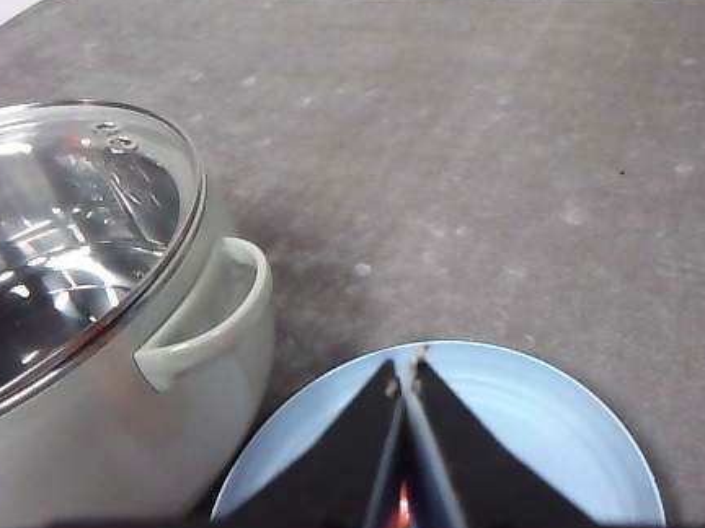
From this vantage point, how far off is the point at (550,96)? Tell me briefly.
Its depth is about 23 inches.
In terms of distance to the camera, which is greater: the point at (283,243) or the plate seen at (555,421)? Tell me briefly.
The point at (283,243) is deeper.
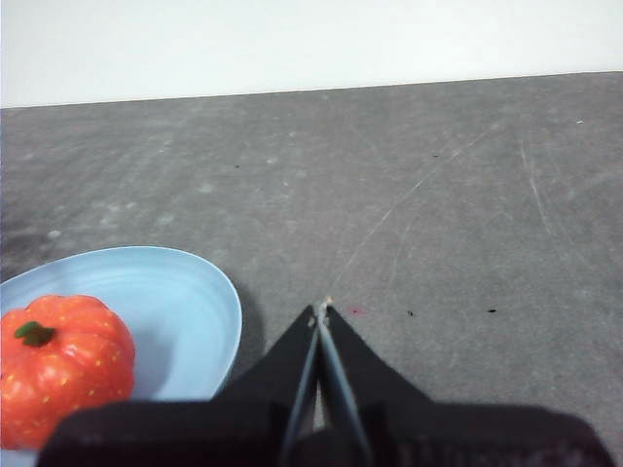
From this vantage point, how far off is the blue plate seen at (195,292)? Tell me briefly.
Its depth is about 12 inches.
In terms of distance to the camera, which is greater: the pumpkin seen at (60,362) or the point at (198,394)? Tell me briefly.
The point at (198,394) is deeper.
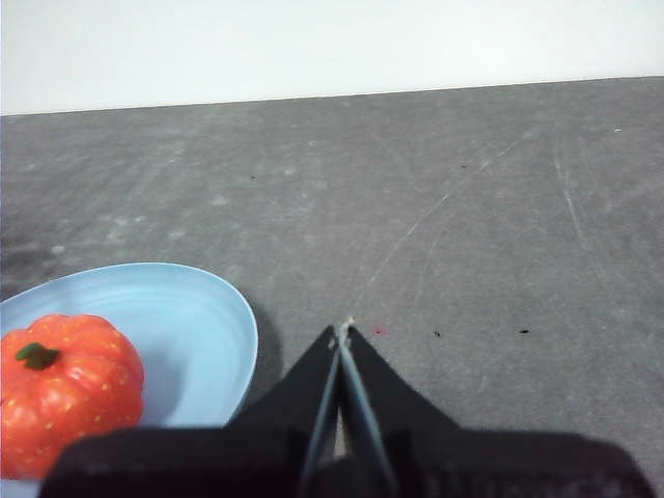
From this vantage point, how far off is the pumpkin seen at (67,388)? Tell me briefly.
Its depth is about 8 inches.
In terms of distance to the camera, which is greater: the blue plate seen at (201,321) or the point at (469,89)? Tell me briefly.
The point at (469,89) is deeper.
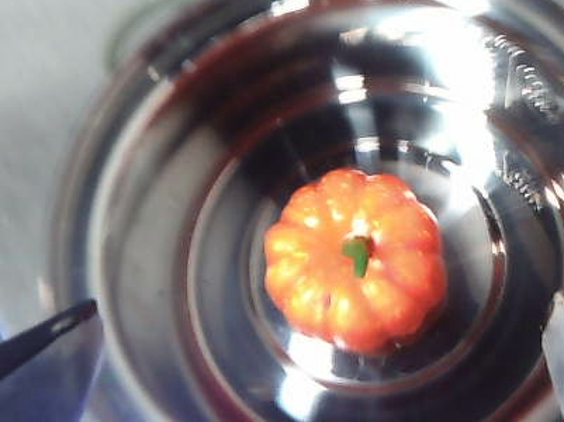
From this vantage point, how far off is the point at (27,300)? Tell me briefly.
Its depth is about 17 inches.
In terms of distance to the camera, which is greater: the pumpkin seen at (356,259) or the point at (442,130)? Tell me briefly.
The point at (442,130) is deeper.
